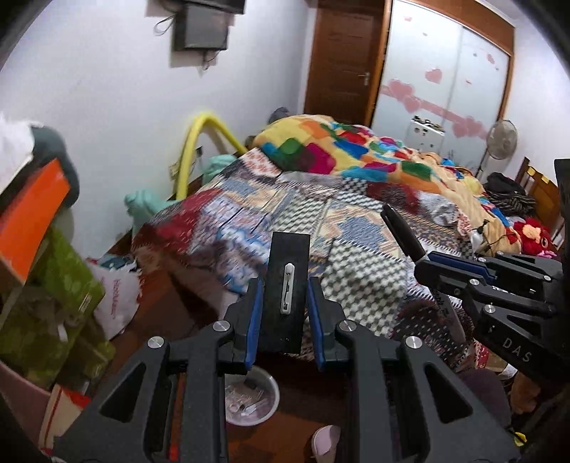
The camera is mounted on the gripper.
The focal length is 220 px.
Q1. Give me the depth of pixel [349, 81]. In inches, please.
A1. approx. 90.5 inches

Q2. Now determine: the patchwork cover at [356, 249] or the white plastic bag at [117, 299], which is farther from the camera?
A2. the white plastic bag

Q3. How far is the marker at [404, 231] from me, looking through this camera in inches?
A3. approx. 5.7 inches

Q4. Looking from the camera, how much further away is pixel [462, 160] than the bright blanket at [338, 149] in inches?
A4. approx. 35.8 inches

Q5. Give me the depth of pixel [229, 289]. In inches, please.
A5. approx. 16.4 inches

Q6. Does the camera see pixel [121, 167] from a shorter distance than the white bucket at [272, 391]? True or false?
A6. false

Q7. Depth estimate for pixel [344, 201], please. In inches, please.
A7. approx. 25.6 inches

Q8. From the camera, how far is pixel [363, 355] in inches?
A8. approx. 2.4 inches

